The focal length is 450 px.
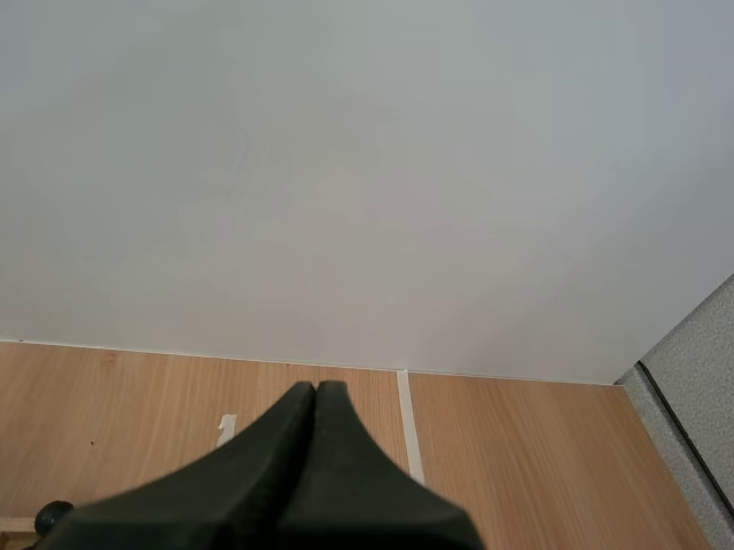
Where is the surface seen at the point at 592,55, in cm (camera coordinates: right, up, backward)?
(12.5, 12.6, -24.7)

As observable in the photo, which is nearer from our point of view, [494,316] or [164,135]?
[164,135]

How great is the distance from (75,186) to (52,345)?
0.620ft

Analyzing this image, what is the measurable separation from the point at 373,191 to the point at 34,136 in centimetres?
20.6

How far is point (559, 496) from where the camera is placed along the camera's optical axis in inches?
15.68

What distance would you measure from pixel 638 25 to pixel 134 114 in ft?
0.933

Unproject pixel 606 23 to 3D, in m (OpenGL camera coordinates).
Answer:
(0.127, 0.138, -0.236)

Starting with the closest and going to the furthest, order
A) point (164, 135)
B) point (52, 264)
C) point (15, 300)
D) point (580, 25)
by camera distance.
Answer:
1. point (580, 25)
2. point (164, 135)
3. point (52, 264)
4. point (15, 300)

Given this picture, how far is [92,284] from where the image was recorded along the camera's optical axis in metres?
0.349

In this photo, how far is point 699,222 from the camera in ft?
1.126

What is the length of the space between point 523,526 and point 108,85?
439 millimetres

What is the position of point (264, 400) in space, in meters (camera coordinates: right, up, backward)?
(-0.096, -0.110, -0.404)

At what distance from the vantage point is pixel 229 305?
37.6cm

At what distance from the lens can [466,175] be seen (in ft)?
0.981

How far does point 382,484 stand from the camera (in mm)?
65

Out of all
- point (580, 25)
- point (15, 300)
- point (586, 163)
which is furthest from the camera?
point (15, 300)

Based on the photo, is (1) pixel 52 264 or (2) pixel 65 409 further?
(2) pixel 65 409

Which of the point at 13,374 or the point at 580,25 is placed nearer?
the point at 580,25

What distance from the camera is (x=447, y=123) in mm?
271

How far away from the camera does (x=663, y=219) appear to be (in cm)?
33.8

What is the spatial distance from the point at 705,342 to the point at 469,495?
0.268 metres

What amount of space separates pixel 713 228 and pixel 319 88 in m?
0.324

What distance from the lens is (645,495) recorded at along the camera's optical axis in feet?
1.371
